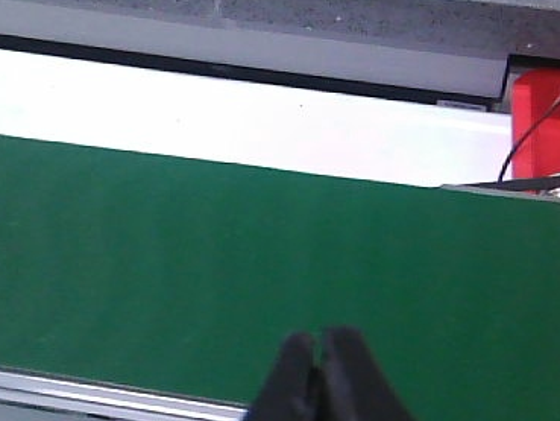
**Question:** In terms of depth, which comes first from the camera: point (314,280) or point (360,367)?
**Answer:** point (360,367)

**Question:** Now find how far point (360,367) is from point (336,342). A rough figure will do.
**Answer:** 0.01 metres

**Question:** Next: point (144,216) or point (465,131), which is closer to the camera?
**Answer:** point (144,216)

